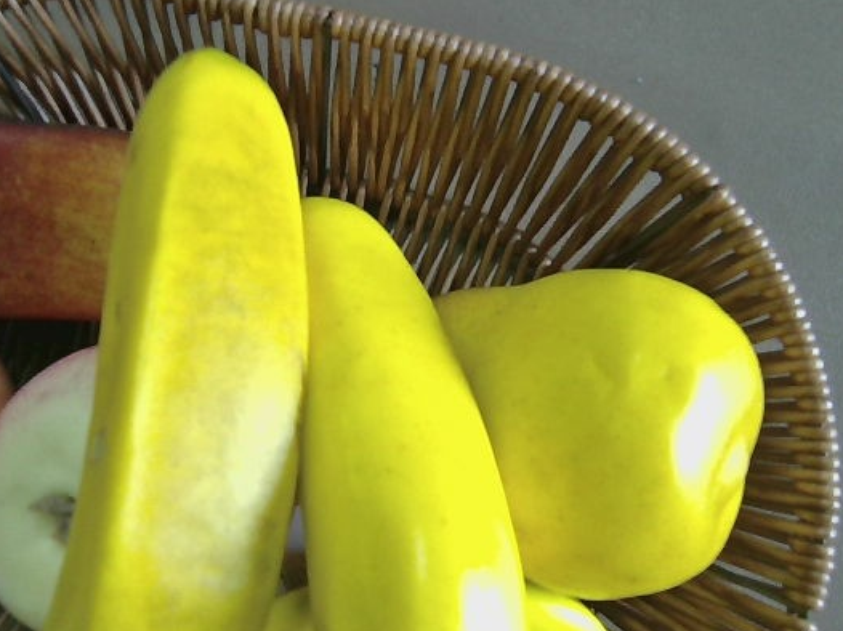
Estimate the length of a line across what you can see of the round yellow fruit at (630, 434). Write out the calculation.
True size ≈ 7.2 cm
Endpoints: (577, 271), (679, 581)
Size in pixels = √((679 - 577)² + (581 - 271)²) = 326 px
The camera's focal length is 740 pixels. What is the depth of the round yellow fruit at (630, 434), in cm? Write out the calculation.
Distance = focal length · true size / size in pixels = 740 · 7.2 / 326 = 16.3 cm
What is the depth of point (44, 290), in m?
0.194
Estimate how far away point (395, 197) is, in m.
0.225
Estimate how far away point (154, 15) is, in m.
0.208
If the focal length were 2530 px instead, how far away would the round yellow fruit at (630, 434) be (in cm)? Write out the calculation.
Distance = focal length · true size / size in pixels = 2530 · 7.2 / 326 = 55.9 cm
